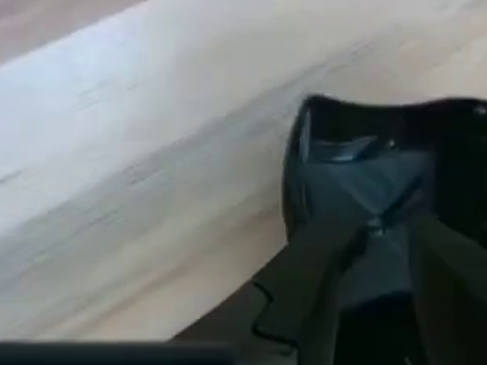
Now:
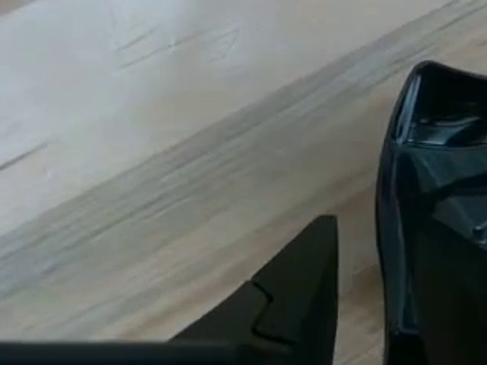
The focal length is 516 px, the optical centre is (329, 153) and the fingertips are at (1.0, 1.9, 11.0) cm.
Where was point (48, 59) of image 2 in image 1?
[23, 105]
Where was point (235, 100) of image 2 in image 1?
[174, 132]
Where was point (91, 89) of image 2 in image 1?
[58, 127]
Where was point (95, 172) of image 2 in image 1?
[61, 192]
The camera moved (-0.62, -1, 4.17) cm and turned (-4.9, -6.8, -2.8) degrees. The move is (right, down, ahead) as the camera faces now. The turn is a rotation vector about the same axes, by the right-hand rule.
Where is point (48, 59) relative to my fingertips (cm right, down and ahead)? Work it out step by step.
Match in image 1: (23, 105)
Lens distortion: small
Corrected for the turn = (23, 105) rotated by (4.9, 6.8, 2.8) degrees = (101, 51)
Parallax in x = 101 - 48 = 53 px
Pixels from centre = 101 - 329 = -228 px
Depth = (focal length * move right - pixels from centre * move ahead) / parallax = (516 * (-0.62) - (-228) * 4.17) / 53 = (-319.92 - (-950.76)) / 53 = 630.84 / 53 = 11.9 cm
Right of the camera = (x - centre x) * depth / focal length = (48 - 329) * 11.9 / 516 = -6.5 cm
Down from the camera = (y - centre y) * depth / focal length = (59 - 153) * 11.9 / 516 = -2.2 cm
Offset = (right, down, depth) - fingertips = (-6.5, -2.2, 11.9) - (1.0, 1.9, 11.0) = (-7.5, -4.1, 0.9) cm
Between the fingers? no
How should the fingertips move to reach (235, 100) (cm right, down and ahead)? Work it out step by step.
Match in image 1: (174, 132)
Lens distortion: small
Corrected for the turn = (174, 132) rotated by (4.9, 6.8, 2.8) degrees = (240, 83)
Parallax in y = 83 - 100 = -17 px
Pixels from centre = 83 - 153 = -70 px
Depth = (focal length * move down - pixels from centre * move ahead) / parallax = (516 * (-1) - (-70) * 4.17) / (-17) = (-516 - (-291.9)) / (-17) = -224.1 / (-17) = 13.2 cm
Right of the camera = (x - centre x) * depth / focal length = (235 - 329) * 13.2 / 516 = -2.4 cm
Down from the camera = (y - centre y) * depth / focal length = (100 - 153) * 13.2 / 516 = -1.4 cm
Offset = (right, down, depth) - fingertips = (-2.4, -1.4, 13.2) - (1.0, 1.9, 11.0) = (-3.4, -3.3, 2.2) cm
Between the fingers? no
